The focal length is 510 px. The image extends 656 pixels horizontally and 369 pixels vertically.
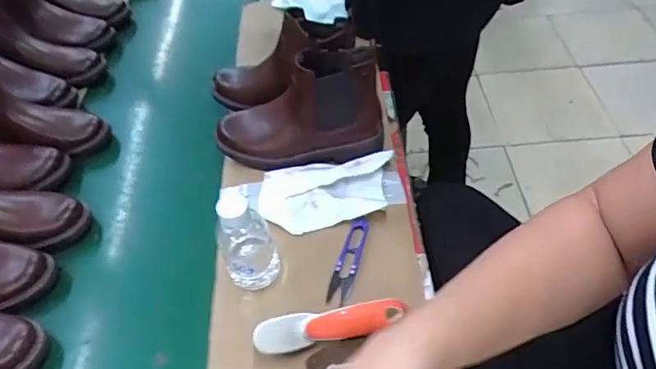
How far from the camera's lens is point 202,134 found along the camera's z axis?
2.466 feet

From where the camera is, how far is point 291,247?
632 millimetres

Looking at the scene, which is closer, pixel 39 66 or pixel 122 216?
pixel 122 216

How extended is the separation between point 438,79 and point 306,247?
52.7 centimetres

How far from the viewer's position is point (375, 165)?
68.5 cm

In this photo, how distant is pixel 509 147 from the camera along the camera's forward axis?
161.0 cm

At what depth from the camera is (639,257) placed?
0.34 metres

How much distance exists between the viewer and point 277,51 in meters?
0.74

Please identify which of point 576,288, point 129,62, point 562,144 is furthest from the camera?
point 562,144

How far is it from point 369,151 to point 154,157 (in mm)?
336

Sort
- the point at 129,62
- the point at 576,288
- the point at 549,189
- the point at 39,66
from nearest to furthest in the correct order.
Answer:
1. the point at 576,288
2. the point at 39,66
3. the point at 129,62
4. the point at 549,189

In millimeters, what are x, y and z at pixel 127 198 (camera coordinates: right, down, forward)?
(-293, 21, 740)

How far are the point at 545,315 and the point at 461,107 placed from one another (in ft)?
2.86

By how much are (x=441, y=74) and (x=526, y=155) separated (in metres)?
0.71

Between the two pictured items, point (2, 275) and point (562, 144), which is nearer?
point (2, 275)

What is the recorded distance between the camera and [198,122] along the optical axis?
780mm

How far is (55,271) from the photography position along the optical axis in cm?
66.3

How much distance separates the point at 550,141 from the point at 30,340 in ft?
5.18

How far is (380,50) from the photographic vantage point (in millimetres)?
830

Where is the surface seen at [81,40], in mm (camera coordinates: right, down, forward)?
(-488, -285, 1002)

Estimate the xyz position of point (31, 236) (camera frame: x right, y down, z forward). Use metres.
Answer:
(-0.393, 0.069, 0.670)

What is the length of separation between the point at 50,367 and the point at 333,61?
50.3 centimetres

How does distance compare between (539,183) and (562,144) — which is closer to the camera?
(539,183)
